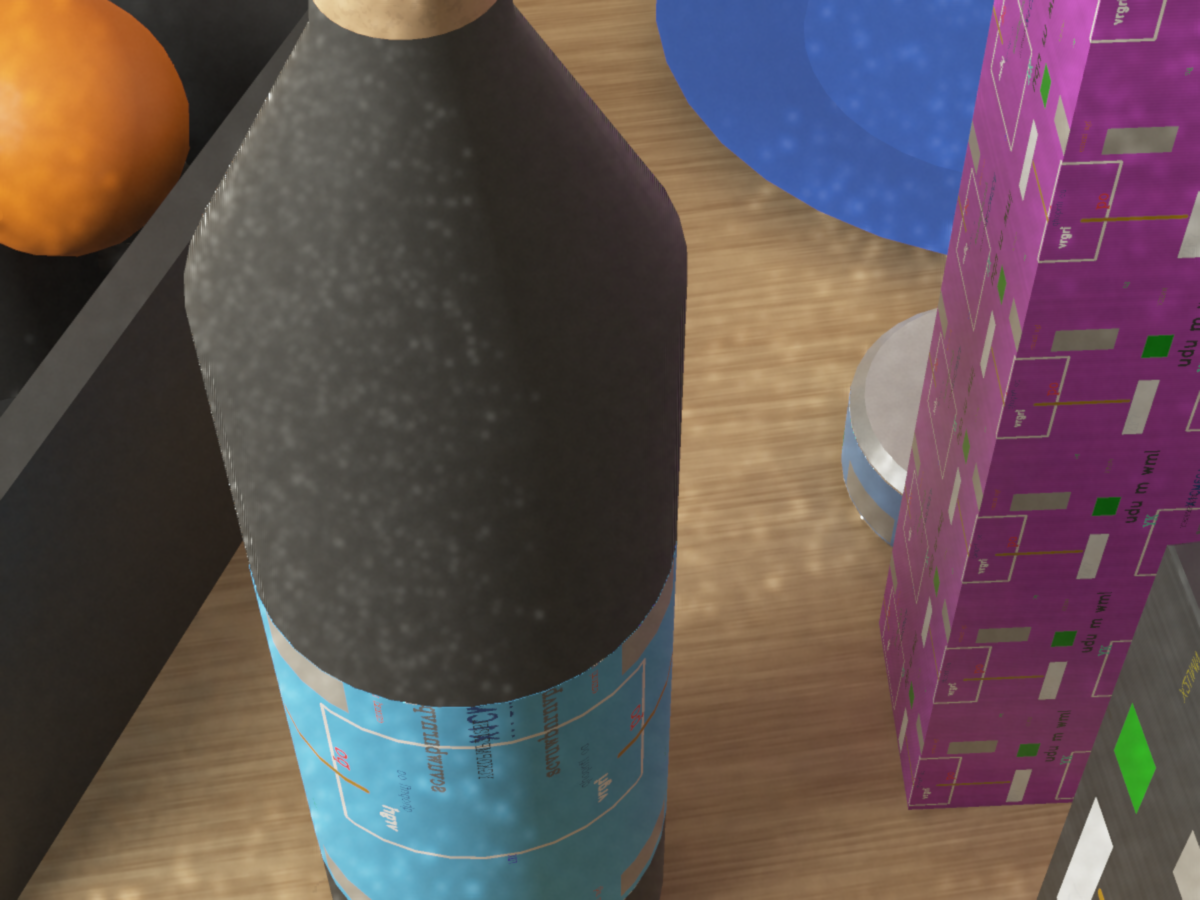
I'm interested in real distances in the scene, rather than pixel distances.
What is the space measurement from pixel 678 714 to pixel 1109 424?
0.19m

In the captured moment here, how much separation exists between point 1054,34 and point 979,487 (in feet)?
0.37

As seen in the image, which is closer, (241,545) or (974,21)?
(241,545)

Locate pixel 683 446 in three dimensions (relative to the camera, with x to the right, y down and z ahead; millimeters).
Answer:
(26, -1, 624)

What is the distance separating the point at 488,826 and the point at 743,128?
1.083ft

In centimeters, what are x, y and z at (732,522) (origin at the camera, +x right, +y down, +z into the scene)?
(4.0, 2.2, 60.6)

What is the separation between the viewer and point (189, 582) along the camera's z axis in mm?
576

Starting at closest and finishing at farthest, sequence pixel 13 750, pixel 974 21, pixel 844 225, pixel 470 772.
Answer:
pixel 470 772 < pixel 13 750 < pixel 844 225 < pixel 974 21

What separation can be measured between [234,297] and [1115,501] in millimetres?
205

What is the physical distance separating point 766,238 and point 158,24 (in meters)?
0.21

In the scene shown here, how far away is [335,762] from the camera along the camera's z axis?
42.4 centimetres

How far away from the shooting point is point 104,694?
0.55m

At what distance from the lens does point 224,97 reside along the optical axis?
626mm

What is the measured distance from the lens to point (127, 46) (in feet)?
1.74

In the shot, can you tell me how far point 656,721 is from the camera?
44.3 centimetres

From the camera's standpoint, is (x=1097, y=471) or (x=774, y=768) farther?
(x=774, y=768)

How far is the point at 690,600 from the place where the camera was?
58.9 cm

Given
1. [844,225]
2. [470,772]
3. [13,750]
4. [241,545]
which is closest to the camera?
[470,772]

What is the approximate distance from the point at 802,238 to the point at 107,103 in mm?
250

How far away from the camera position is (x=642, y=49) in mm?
738

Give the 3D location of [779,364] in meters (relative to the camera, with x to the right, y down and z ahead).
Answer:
(0.057, -0.027, 0.644)

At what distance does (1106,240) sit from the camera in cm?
37.4
